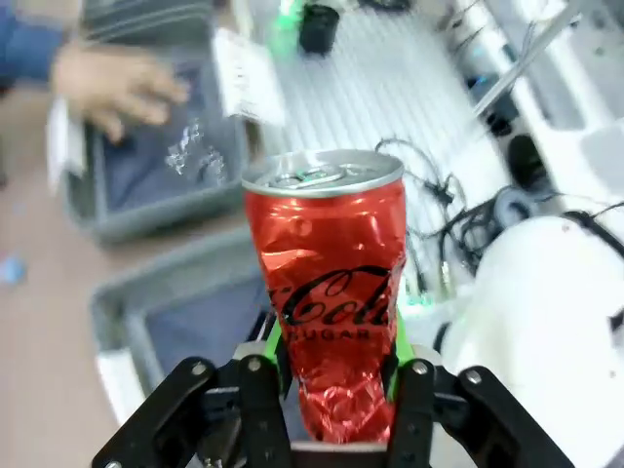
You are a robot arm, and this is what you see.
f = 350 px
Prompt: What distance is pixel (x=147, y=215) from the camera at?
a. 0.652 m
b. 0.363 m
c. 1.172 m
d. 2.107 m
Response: b

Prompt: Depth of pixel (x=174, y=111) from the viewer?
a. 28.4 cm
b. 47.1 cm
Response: b

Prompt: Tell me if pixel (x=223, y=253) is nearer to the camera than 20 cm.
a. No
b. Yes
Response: a

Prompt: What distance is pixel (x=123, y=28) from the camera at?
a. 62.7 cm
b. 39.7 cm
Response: b

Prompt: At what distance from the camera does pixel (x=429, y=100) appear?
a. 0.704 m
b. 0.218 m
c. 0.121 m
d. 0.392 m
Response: a

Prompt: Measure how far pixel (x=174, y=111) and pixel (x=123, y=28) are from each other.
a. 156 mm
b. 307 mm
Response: a

